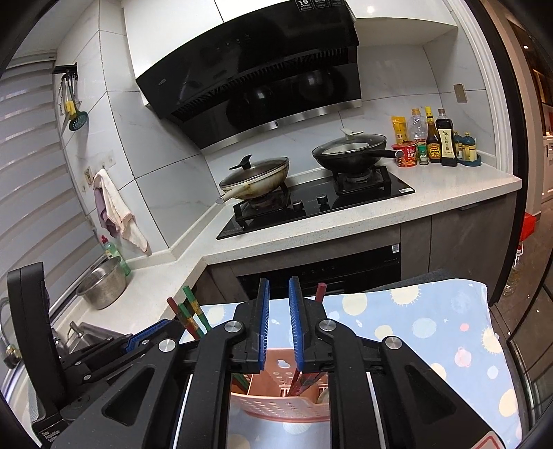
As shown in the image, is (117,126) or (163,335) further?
(117,126)

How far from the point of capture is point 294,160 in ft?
3.617

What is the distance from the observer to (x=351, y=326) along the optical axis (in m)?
0.366

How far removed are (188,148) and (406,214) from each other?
1.039 meters

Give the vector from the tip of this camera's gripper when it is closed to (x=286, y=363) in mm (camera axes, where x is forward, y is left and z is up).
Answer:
(110, -10, -133)

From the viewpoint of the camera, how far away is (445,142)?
0.667 m

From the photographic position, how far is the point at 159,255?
2.502 ft

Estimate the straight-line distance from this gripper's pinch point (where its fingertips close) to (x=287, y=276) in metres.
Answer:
0.614

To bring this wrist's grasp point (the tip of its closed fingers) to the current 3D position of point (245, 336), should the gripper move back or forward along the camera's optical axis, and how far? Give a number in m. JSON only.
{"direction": "back", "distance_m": 0.054}

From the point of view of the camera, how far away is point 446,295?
12.55 inches

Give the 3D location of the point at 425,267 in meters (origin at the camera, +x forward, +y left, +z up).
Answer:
(0.646, -0.545, -0.132)

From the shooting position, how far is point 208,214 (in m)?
1.063

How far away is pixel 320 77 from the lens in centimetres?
75.0

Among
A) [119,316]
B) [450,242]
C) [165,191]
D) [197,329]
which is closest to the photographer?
[197,329]

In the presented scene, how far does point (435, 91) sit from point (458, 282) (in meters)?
1.124

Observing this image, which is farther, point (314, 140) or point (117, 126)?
point (314, 140)

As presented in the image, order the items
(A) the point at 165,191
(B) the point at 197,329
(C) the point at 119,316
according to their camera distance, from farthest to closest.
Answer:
(A) the point at 165,191, (C) the point at 119,316, (B) the point at 197,329

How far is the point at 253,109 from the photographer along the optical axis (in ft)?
2.926

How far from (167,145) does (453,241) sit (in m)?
1.247

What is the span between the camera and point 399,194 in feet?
2.067

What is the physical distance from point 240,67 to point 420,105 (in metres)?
0.951

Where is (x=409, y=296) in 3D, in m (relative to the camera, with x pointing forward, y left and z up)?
(0.360, -0.264, -0.129)

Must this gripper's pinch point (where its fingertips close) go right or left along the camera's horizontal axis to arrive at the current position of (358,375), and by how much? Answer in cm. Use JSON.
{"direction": "right", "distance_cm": 2.3}

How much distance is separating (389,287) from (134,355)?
453 millimetres

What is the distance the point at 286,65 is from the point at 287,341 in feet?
3.011

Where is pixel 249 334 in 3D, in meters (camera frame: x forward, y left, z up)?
(0.077, 0.011, -0.040)
